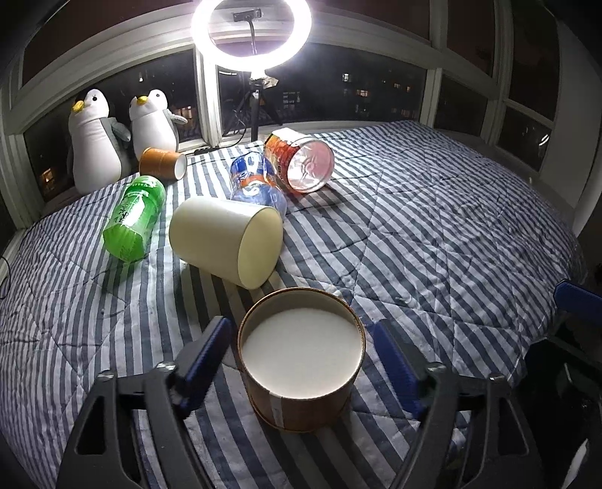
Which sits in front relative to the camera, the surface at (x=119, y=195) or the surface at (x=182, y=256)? The surface at (x=182, y=256)
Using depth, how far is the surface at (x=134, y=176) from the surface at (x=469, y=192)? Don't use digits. Seven hundred thirty-seven millimetres
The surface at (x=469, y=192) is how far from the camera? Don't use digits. Three hundred seventy-two millimetres
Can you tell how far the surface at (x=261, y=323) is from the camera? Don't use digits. Ninety-six millimetres
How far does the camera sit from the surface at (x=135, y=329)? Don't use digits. One hundred sixty-eight millimetres
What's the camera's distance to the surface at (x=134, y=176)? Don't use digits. Four hundred ten millimetres
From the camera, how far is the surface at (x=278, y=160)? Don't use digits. Three hundred four millimetres
